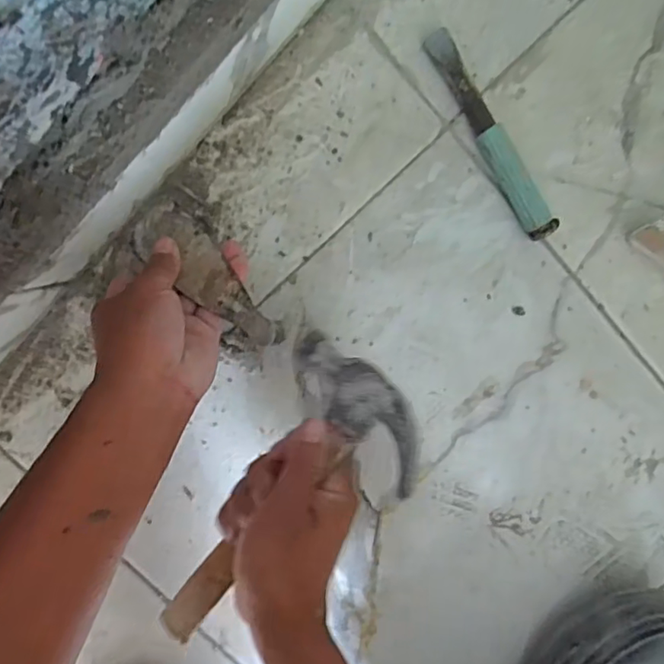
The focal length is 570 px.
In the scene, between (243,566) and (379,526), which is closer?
(243,566)

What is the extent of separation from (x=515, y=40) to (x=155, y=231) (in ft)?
0.957

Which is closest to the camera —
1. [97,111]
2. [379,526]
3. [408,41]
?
[97,111]

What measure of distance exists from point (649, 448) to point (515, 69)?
0.313 m

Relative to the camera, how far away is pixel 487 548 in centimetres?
46.2

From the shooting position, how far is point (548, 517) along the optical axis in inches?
18.18

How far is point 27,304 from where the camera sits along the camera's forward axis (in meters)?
0.353

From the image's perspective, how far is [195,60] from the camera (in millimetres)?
307

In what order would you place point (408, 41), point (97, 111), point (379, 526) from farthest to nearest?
1. point (379, 526)
2. point (408, 41)
3. point (97, 111)

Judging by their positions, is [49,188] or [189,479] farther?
[189,479]

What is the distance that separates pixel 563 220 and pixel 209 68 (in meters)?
0.275

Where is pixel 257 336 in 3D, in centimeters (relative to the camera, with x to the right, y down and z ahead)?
(-4.8, 0.3, 36.8)

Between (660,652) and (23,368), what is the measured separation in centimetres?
50.9

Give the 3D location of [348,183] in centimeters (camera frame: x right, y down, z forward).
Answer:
(1.2, -10.8, 41.5)

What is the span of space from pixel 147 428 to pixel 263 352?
128mm

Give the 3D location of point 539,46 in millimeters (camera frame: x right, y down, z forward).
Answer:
(150, -207, 413)

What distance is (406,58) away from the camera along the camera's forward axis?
40.5 cm

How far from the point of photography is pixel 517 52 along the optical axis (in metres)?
0.412

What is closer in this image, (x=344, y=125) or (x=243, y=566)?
(x=243, y=566)

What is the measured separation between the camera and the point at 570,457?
0.457 m

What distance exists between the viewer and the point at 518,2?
40.5 centimetres

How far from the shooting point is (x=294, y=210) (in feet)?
1.361

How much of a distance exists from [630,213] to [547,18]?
15.4cm
